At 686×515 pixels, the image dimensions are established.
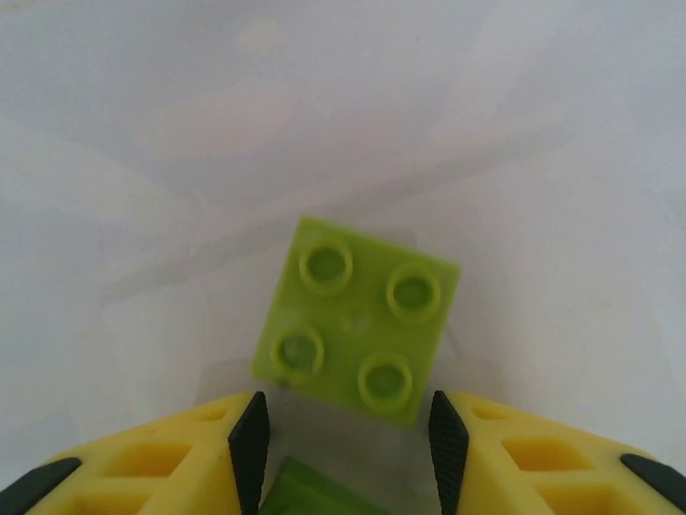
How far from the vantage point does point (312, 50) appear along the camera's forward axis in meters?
0.097

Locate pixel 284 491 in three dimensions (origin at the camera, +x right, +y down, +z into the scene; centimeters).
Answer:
(-1.3, 5.0, 9.0)

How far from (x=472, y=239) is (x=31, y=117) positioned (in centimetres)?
10.7

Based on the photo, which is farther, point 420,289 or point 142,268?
point 142,268

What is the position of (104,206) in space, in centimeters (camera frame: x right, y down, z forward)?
(-5.5, -1.2, 9.7)

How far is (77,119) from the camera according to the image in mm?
98

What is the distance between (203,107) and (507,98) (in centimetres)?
7.0

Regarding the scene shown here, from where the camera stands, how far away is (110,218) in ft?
0.317

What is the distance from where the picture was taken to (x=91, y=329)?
0.096 m

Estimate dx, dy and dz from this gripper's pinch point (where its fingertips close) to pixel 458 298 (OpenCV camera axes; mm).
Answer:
(24, -26, 1)

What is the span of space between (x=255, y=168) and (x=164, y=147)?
2.2cm

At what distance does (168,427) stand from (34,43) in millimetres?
95

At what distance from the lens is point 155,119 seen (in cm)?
9.8

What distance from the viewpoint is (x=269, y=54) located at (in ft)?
0.320

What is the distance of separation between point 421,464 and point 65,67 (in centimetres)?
12.3

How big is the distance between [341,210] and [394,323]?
3.2 centimetres

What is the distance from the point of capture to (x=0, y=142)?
98 mm

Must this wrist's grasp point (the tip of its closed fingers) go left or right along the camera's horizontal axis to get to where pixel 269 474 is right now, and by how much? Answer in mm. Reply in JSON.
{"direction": "left", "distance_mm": 18}

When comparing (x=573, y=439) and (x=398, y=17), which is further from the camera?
(x=398, y=17)

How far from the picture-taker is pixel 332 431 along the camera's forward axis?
0.307 ft

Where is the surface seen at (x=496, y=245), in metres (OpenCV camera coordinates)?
(0.034, -0.003, 0.094)

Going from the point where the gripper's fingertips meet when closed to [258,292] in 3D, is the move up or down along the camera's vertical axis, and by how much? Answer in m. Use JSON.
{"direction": "up", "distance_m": 0.027}

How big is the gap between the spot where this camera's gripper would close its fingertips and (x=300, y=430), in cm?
1.2

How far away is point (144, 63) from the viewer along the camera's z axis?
0.322 ft
